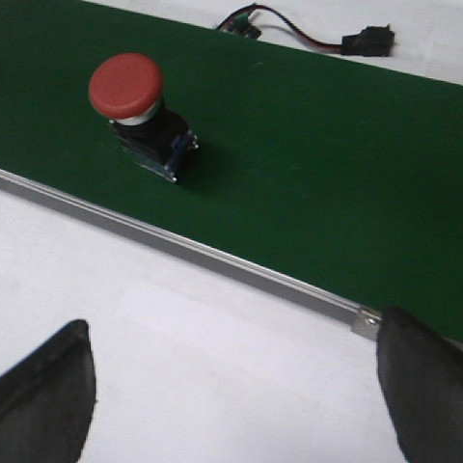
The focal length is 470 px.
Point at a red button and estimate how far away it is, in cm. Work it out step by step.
Position in the image: (126, 84)
Endpoints: (89, 86), (162, 86)
Size in the image = 162 - 89 = 73 px
Real size: about 3.7 cm
Distance from the camera = focal length * real size / size in the image = 470 * 3.7 / 73 = 23.8 cm
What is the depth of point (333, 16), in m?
0.41
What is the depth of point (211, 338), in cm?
32.6
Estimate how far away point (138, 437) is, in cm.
31.0
